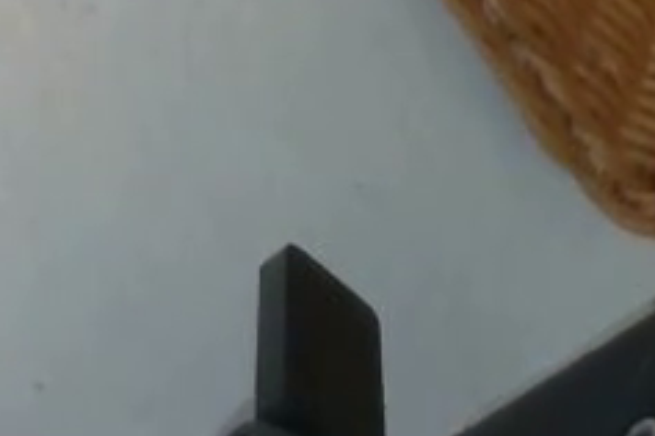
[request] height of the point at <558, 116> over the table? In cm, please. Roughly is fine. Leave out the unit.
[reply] 6
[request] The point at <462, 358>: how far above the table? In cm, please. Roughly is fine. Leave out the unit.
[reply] 0
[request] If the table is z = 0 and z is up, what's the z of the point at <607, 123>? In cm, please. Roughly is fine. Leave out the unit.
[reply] 6
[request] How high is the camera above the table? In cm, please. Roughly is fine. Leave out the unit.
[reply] 38
